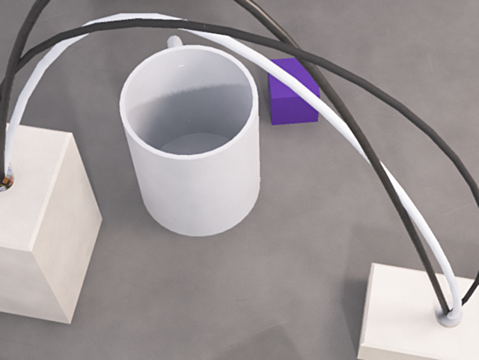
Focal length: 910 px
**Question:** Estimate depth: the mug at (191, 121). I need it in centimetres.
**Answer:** Somewhere near 69.2 centimeters.

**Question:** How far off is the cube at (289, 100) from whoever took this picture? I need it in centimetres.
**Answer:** 68.5 centimeters.

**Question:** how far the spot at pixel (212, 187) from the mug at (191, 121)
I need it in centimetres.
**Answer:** roughly 9.9 centimeters

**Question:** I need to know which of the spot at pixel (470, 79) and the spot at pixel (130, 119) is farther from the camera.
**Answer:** the spot at pixel (470, 79)

